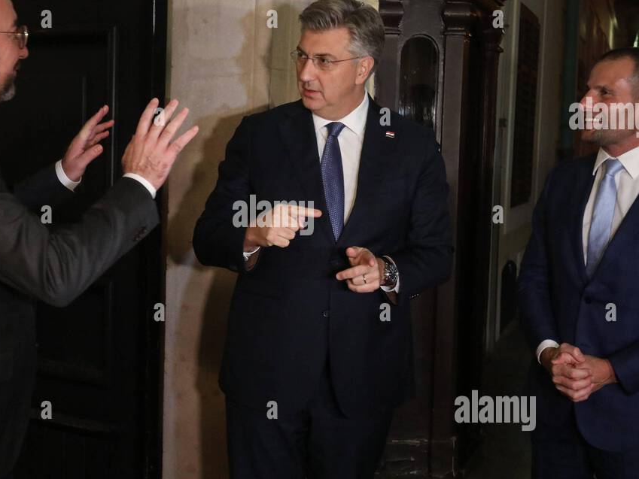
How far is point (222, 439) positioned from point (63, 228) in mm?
1518

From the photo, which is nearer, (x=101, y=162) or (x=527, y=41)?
(x=101, y=162)

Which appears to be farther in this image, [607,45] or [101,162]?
[607,45]

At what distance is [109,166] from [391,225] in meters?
1.18

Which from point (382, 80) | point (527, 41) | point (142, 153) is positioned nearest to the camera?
point (142, 153)

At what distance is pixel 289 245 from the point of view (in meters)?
2.76

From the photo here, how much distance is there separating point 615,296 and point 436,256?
555 mm

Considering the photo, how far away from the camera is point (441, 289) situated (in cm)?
446

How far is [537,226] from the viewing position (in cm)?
309

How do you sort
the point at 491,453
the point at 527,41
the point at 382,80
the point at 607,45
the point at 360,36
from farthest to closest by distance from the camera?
the point at 607,45 → the point at 527,41 → the point at 491,453 → the point at 382,80 → the point at 360,36

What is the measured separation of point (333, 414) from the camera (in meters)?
2.76

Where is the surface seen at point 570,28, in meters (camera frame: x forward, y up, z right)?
(10.66, 2.50, 2.96)

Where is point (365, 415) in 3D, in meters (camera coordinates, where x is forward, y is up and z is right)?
(2.77, -0.55, 0.14)

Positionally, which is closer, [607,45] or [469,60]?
[469,60]

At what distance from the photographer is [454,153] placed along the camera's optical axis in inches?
171

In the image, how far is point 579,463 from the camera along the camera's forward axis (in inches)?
114

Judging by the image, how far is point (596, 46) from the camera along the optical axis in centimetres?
1513

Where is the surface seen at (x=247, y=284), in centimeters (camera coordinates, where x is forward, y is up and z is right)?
(281, -14, -23)

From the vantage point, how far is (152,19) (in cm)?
324

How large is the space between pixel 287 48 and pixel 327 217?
83cm

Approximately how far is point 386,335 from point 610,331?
2.25 feet

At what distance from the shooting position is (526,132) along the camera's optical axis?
8439 mm

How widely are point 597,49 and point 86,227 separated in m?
14.6
